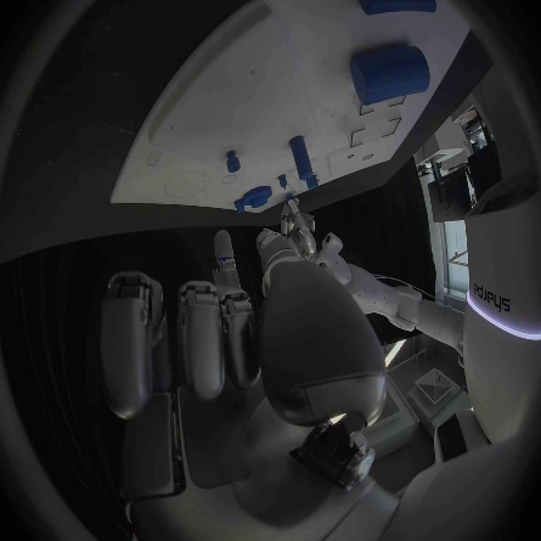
**which one closer to camera, the spot at pixel (279, 158) or the spot at pixel (302, 139)?**
the spot at pixel (302, 139)

**Okay, the spot at pixel (173, 116) versus the spot at pixel (133, 198): which one's closer to the camera?**
the spot at pixel (173, 116)

**Between the spot at pixel (117, 219) and the spot at pixel (161, 110), which is nearer the lens?**
the spot at pixel (161, 110)

